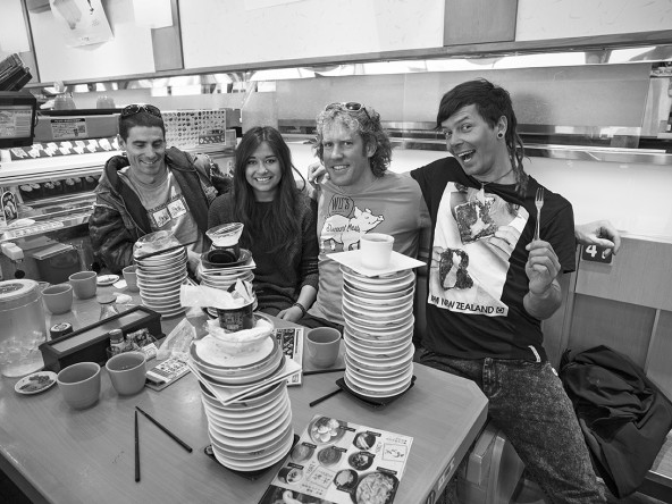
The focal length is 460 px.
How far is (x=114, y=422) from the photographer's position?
1.12 meters

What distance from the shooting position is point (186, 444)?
104 centimetres

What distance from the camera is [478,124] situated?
1.73 m

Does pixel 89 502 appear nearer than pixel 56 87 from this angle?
Yes

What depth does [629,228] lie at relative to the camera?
214 centimetres

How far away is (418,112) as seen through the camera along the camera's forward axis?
2634 mm

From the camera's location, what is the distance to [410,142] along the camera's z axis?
265cm

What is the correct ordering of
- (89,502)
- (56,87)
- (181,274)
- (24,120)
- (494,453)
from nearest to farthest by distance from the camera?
(89,502) → (494,453) → (181,274) → (24,120) → (56,87)

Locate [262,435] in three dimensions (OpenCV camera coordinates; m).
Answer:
(-0.15, 0.37, 0.94)

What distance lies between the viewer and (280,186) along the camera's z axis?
213 centimetres

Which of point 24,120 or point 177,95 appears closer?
point 24,120

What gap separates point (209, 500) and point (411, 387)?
1.88 ft

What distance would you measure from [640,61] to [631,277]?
2.97 feet

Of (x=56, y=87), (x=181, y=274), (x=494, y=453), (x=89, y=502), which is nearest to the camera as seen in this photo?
(x=89, y=502)

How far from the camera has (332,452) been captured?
3.29ft

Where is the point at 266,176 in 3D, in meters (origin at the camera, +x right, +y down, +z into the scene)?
(-0.32, -0.34, 2.08)

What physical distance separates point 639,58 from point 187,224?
224 centimetres

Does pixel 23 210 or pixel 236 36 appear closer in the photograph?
pixel 23 210

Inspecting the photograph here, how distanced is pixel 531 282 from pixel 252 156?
1276 mm

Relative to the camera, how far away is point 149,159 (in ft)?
7.52

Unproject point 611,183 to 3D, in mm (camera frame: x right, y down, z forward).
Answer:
(1266, -316, 2128)

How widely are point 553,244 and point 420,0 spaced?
1.60 meters

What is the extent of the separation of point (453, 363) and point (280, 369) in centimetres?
101
